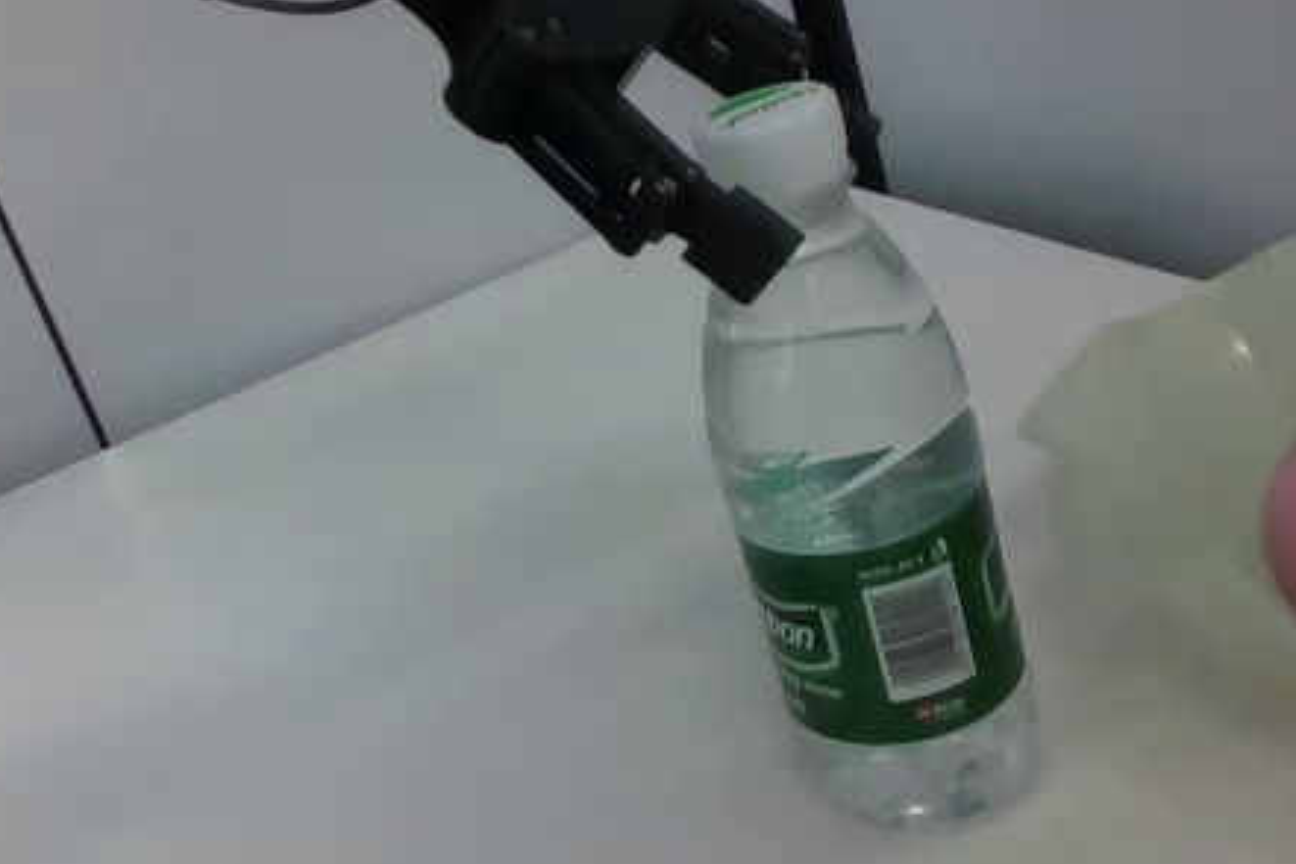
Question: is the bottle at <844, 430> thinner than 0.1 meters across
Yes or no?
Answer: Yes

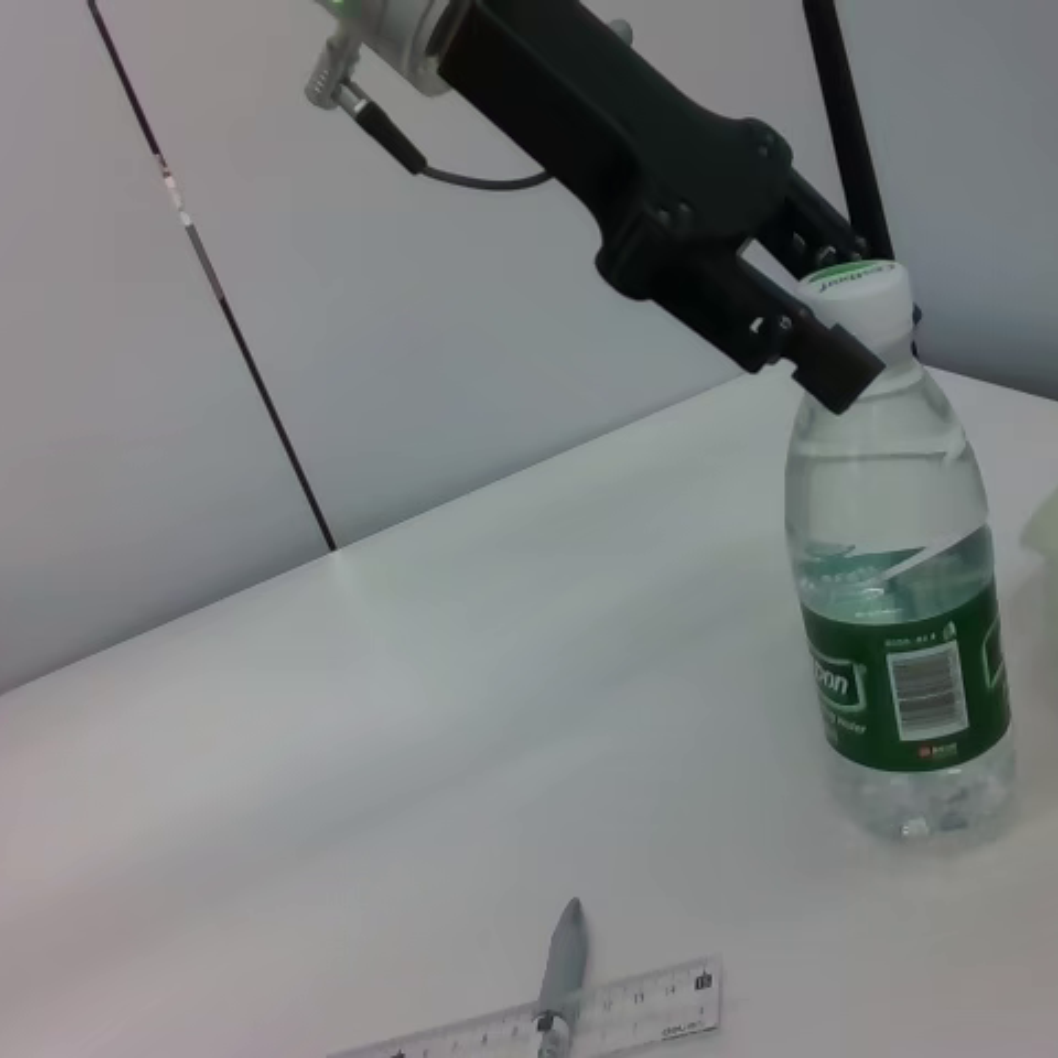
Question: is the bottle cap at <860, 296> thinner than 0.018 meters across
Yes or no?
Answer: No

